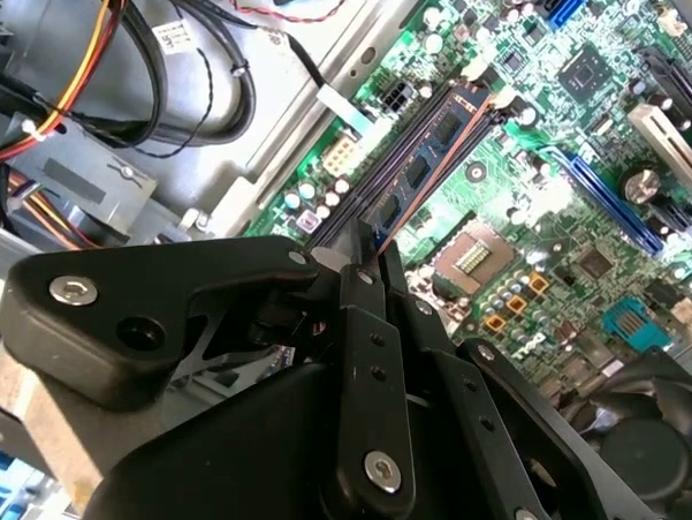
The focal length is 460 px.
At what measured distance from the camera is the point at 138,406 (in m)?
0.067

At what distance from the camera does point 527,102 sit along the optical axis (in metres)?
0.241

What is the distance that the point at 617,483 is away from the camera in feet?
0.283

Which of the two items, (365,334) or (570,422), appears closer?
(365,334)

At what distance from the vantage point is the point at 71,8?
0.218 m

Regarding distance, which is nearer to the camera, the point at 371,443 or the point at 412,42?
the point at 371,443

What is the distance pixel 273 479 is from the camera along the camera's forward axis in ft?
0.202

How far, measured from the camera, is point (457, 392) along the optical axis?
86 millimetres

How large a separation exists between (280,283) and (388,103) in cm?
16.2

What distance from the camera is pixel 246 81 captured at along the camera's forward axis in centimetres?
23.2

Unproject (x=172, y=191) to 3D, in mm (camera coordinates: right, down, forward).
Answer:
(-101, -40, 265)

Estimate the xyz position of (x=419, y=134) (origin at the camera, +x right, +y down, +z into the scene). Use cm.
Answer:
(3.9, -6.6, 24.0)

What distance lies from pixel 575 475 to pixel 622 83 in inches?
9.05

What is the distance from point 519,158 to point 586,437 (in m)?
0.167

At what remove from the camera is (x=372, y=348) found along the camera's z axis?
8.7 cm

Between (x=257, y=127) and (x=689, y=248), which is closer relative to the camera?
(x=257, y=127)

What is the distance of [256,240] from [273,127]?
16.1 cm
